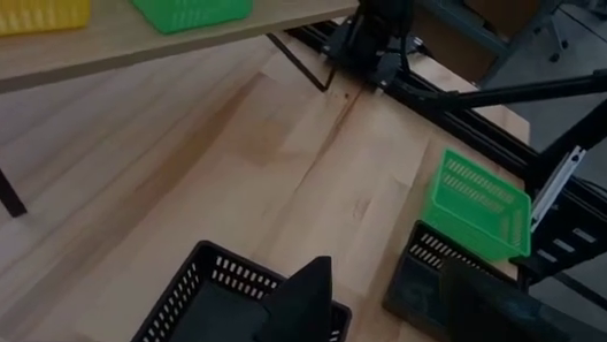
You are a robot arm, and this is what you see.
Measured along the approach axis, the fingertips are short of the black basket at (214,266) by 21.1 centimetres.
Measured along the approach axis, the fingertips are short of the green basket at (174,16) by 23.3 centimetres.
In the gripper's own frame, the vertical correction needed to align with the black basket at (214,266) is 11.2 centimetres down.
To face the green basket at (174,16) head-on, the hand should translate 15.7 centimetres to the left and 10.1 centimetres up.
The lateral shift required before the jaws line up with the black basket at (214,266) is 14.4 centimetres to the left.
